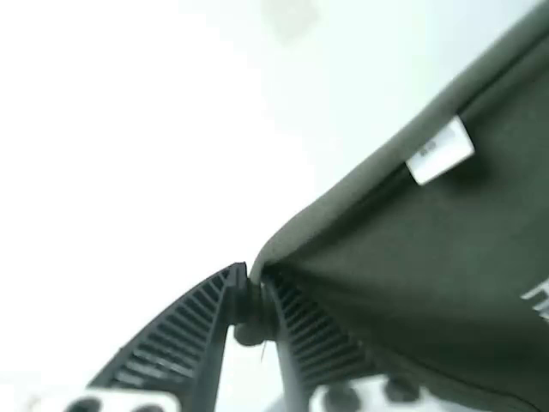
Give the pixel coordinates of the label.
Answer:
(439,150)

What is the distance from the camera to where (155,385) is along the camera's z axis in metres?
0.08

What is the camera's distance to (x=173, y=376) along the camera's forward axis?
86 millimetres

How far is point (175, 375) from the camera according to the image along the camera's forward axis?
0.281 ft
